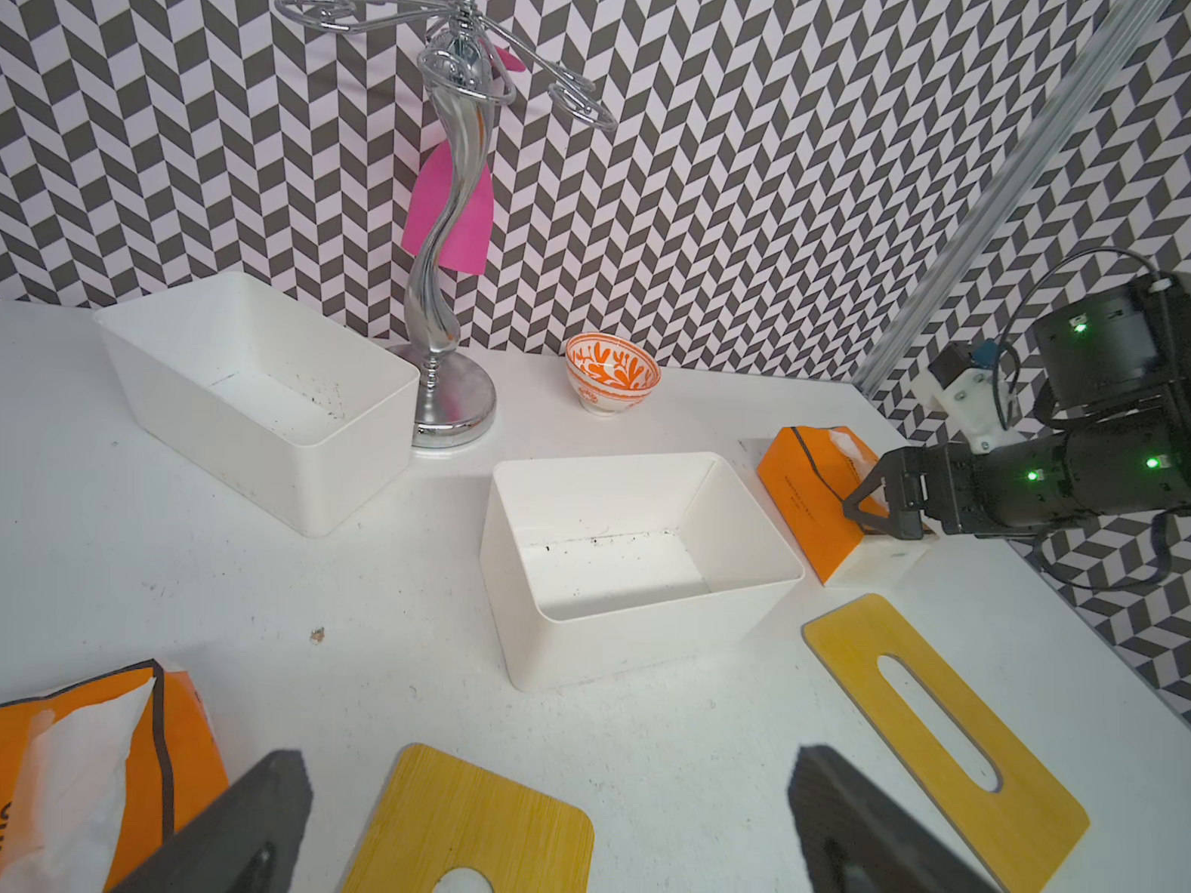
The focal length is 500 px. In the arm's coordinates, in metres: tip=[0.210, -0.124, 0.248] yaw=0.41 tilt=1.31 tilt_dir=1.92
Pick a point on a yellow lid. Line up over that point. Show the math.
Yellow lid: at (467, 826)
Spot straight below the gripper: below the picture
Offset right in the picture ≈ 0.020 m
Offset up in the picture ≈ 0.054 m
Picture right, in the arm's axes = (cos(yaw), sin(yaw)) = (cos(0.41), sin(0.41)) = (0.917, 0.399)
Picture up, in the arm's axes = (-sin(yaw), cos(yaw)) = (-0.399, 0.917)
Move = offset right × picture right + offset up × picture up = 0.020 × (0.917, 0.399) + 0.054 × (-0.399, 0.917) = (-0.003, 0.057) m
New position = tip + move = (0.210, -0.124) + (-0.003, 0.057) = (0.207, -0.067) m
Length of the move = √((-0.003)² + 0.057²) = 0.057 m
Already lined up (within 0.02 m)? 0.057 ≥ 0.02, so no
